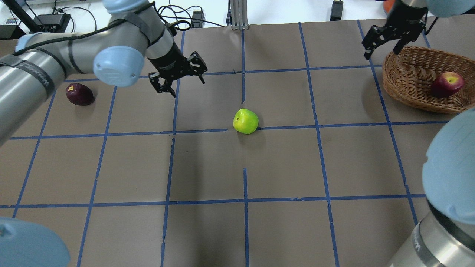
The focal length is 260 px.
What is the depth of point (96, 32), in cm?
45.1
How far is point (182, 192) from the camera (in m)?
0.80
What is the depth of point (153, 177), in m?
0.83
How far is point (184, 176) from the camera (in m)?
0.83
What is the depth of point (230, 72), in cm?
98.6
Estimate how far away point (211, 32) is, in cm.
108.2
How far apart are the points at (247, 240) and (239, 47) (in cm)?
71.3
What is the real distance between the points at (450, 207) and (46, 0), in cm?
174.5
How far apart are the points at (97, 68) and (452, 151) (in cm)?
50.8
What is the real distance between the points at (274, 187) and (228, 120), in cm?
27.7
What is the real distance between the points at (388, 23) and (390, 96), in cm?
33.1
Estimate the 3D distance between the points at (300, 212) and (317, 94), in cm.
42.2
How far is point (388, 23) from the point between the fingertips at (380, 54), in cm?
12.3
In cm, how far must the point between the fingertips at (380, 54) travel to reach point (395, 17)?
14.5
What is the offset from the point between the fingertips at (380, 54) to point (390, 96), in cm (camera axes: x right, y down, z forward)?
11.4, 10.1, 14.7
